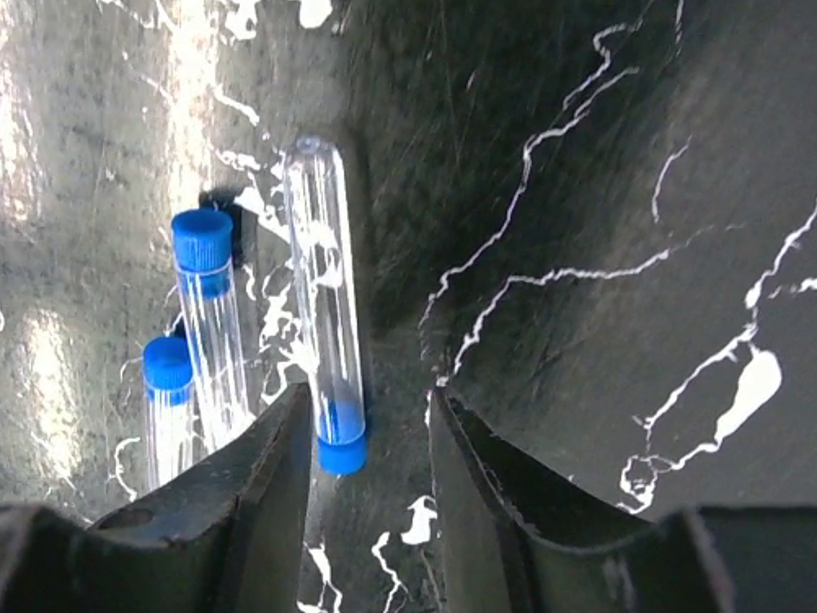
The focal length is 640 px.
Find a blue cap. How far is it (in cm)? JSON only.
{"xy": [201, 230], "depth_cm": 13.7}
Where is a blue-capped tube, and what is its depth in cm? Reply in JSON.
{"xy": [313, 167], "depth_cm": 13.4}
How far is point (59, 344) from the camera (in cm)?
18.1
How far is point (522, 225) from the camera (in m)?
0.132
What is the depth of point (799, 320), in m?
0.131
